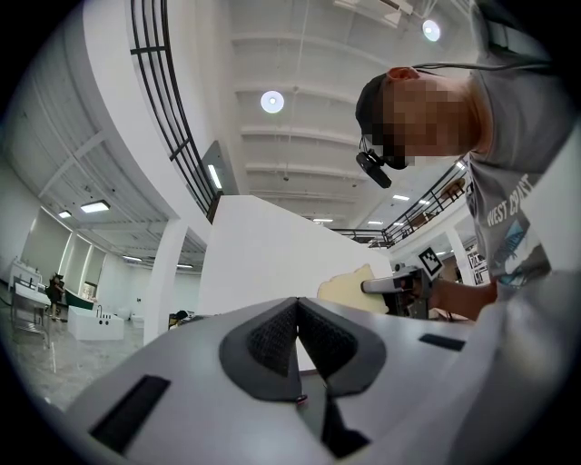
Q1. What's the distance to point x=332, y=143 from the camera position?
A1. Approx. 4.746 m

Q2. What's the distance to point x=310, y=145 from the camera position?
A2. Approx. 4.832 m

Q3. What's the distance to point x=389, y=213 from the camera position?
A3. Approx. 7.511 m

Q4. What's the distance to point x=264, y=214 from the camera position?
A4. Approx. 3.062 m

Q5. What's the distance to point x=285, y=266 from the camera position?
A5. Approx. 2.552 m

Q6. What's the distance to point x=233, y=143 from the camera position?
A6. Approx. 3.662 m

